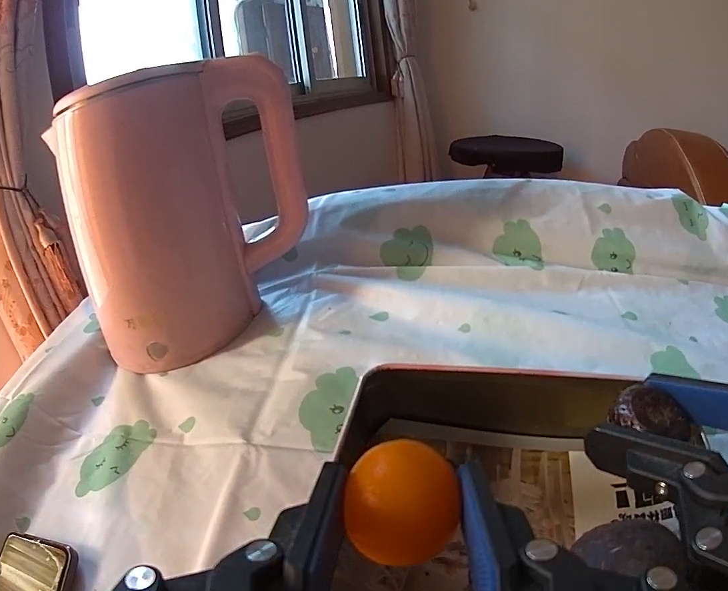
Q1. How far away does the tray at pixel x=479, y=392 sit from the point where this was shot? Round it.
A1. Approximately 17 centimetres.

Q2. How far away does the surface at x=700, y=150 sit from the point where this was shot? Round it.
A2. Approximately 101 centimetres.

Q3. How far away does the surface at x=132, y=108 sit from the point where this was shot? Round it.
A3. Approximately 21 centimetres.

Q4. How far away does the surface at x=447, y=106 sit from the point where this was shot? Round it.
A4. Approximately 233 centimetres.

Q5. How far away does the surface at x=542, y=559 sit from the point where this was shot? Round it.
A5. Approximately 6 centimetres.

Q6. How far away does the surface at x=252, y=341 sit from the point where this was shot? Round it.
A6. Approximately 30 centimetres.

